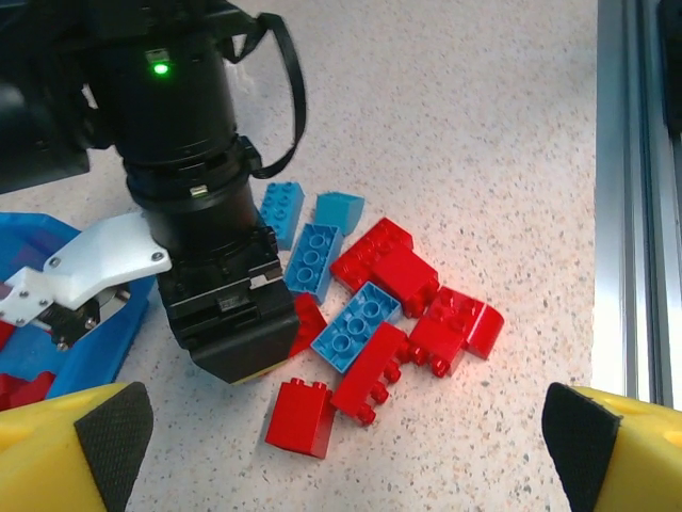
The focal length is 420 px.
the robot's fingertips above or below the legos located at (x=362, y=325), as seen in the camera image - below
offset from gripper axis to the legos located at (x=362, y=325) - 11 mm to the right, then 109 mm down
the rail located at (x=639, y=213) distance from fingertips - 324 mm
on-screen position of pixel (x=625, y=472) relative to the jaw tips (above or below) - below
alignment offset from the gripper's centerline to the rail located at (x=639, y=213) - 223 mm to the right, then 42 mm down
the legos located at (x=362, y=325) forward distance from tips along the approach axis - 177 mm
